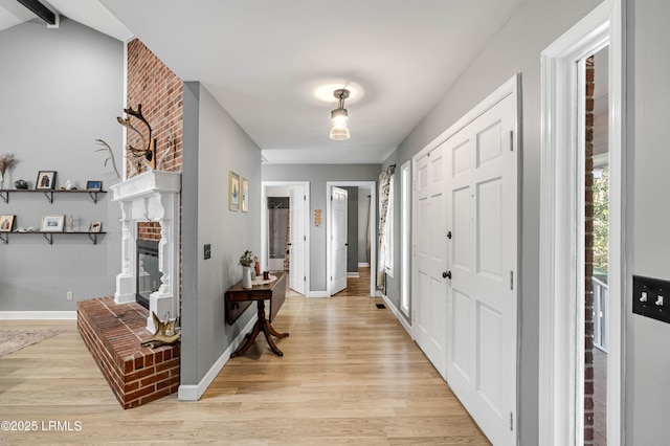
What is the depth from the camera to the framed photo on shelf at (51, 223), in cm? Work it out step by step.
Opposite edges: (41, 223), (64, 223)
Real span across the line of sight ~ 30.6 cm
Apparent span = 64 - 41 = 23 px
Focal length ~ 300 px
Distance = focal length * real span / apparent span = 300 * 30.6 / 23 = 399.1 cm
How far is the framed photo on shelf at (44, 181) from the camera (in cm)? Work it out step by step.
Opposite edges: (36, 180), (56, 180)
Real span across the line of sight ~ 25.2 cm
Apparent span = 56 - 36 = 20 px
Distance = focal length * real span / apparent span = 300 * 25.2 / 20 = 378.0 cm
